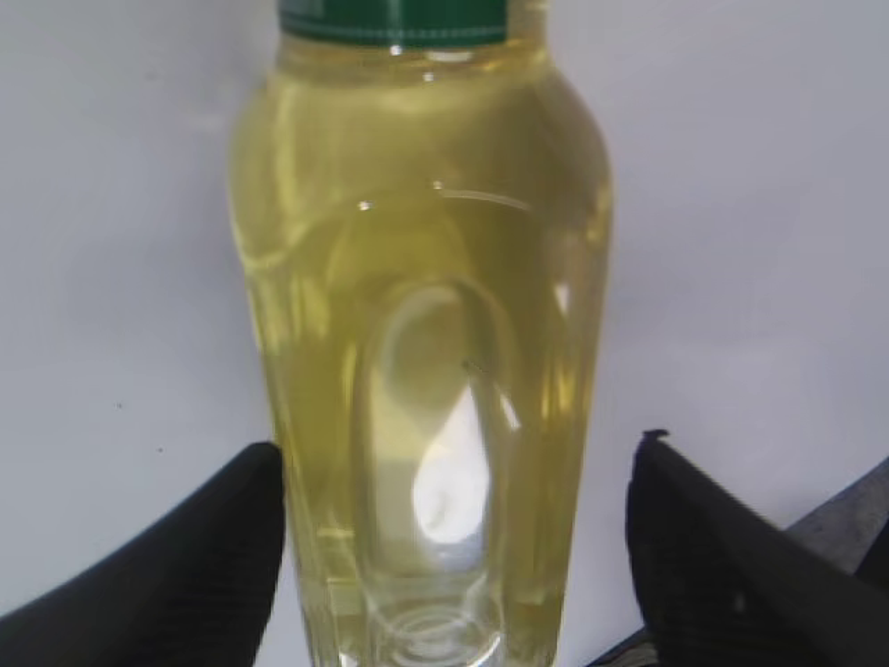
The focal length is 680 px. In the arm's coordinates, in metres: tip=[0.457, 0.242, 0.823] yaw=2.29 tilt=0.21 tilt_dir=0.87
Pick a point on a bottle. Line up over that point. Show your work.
Bottle: at (421, 186)
Going straight down, the gripper lands at: (449, 331)
Offset right in the picture ≈ -0.006 m
Offset up in the picture ≈ 0.034 m
Picture right, in the arm's axes = (cos(yaw), sin(yaw)) = (cos(2.29), sin(2.29)) = (-0.659, 0.752)
Picture up, in the arm's axes = (-sin(yaw), cos(yaw)) = (-0.752, -0.659)
Move = offset right × picture right + offset up × picture up = -0.006 × (-0.659, 0.752) + 0.034 × (-0.752, -0.659) = (-0.022, -0.027) m
Goal = tip + move = (0.457, 0.242) + (-0.022, -0.027) = (0.435, 0.215) m
Distance to move = √((-0.022)² + (-0.027)²) = 0.035 m
Lined up before moving (within 0.02 m)? 0.035 ≥ 0.02, so no
